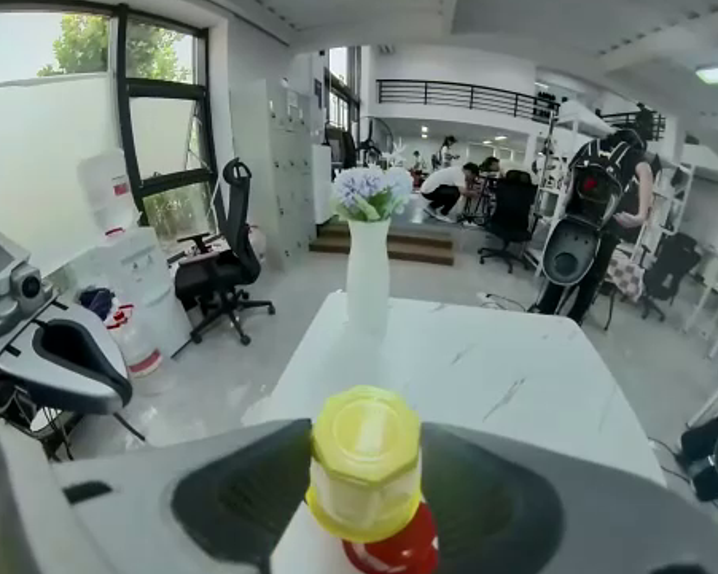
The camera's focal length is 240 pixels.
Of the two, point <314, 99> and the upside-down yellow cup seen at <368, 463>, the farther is point <314, 99>.
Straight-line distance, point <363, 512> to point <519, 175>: 11 ft.
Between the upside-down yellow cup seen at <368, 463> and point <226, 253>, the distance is 6 ft.
